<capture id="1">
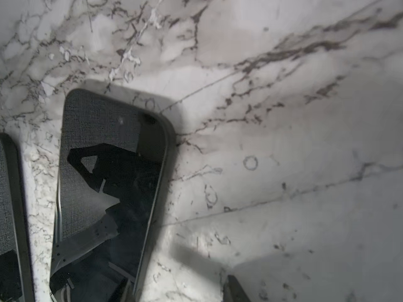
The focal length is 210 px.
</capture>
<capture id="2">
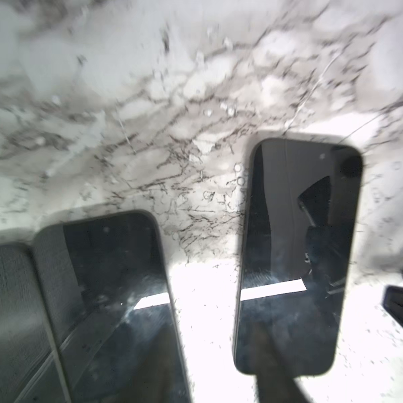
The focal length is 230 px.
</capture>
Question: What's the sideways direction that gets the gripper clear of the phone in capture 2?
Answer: left

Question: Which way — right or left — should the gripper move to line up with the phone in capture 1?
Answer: left

